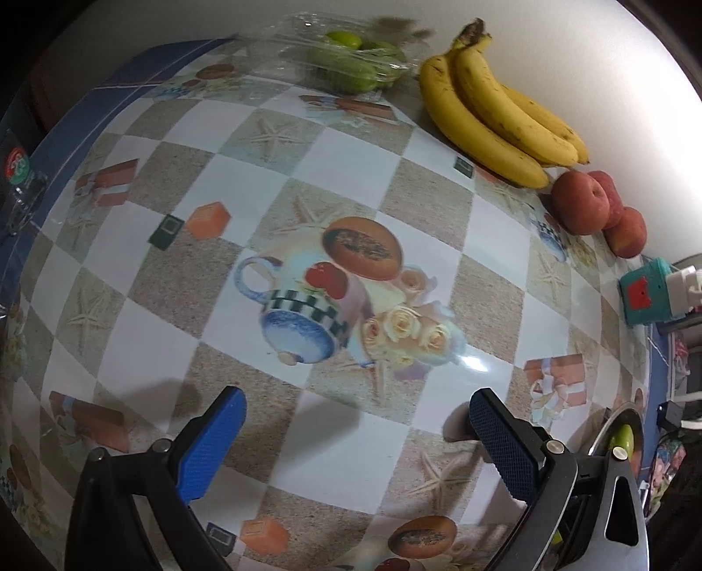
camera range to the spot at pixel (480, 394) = 10 centimetres.
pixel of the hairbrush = Hairbrush not found.
